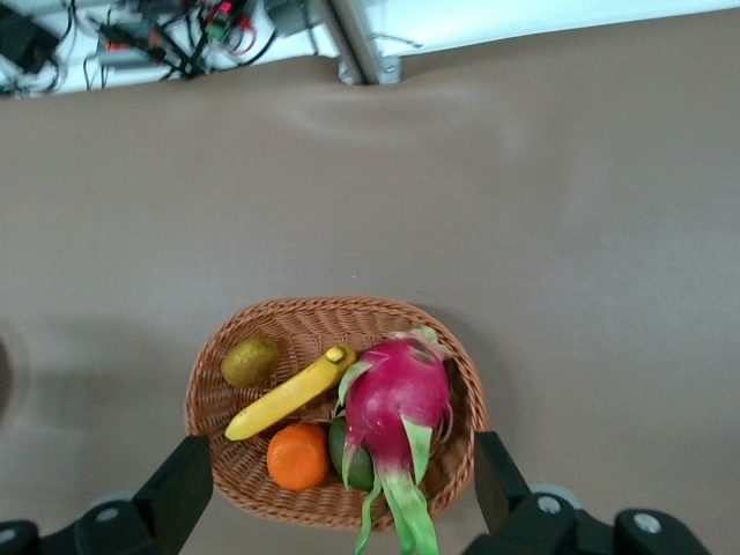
- Compared to the surface at <696, 525>, how much farther from the lens is the surface at <375, 35>? A rough figure will do. Answer in a sentence.
- Behind the surface at <696, 525>, at a greater camera distance, sits the surface at <375, 35>, by 4 in.
- How far is the surface at <491, 54> from me, looking through this camera? A rough figure will do. Answer in a sentence.
- The distance from the camera to the surface at <491, 54> is 22 in.
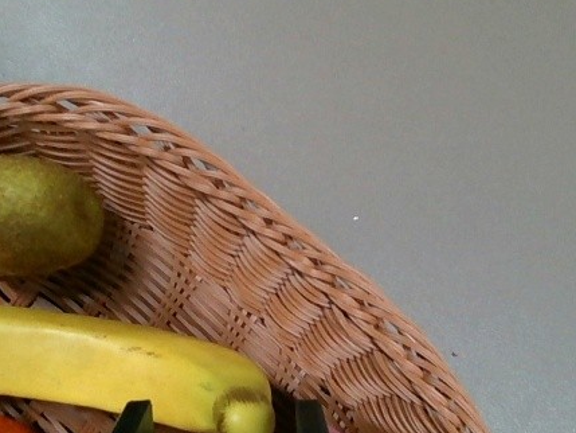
- How far is the surface at <304, 133> from me, looking through this camera? A rough figure will do. Answer in a sentence.
- The distance from the camera to the surface at <304, 133> is 11 in.
